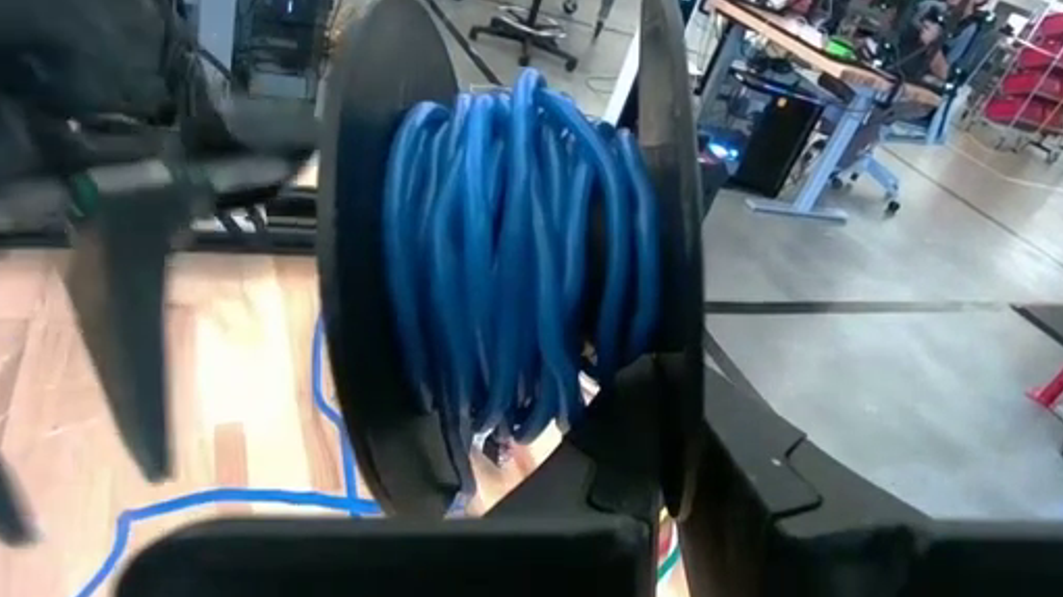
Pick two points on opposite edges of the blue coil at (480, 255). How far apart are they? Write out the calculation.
True size ≈ 3.9 cm
Endpoints: (385, 255), (656, 255)
Size in the image = 656 - 385 = 271 px
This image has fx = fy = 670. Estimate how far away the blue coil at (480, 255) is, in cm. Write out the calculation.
Depth = focal length * true size / size in the image = 670 * 3.9 / 271 = 9.6 cm
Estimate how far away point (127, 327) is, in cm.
17.6
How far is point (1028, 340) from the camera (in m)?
2.879
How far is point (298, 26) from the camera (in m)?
2.223
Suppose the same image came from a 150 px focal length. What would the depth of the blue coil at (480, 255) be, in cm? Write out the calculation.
Depth = focal length * true size / size in the image = 150 * 3.9 / 271 = 2.2 cm
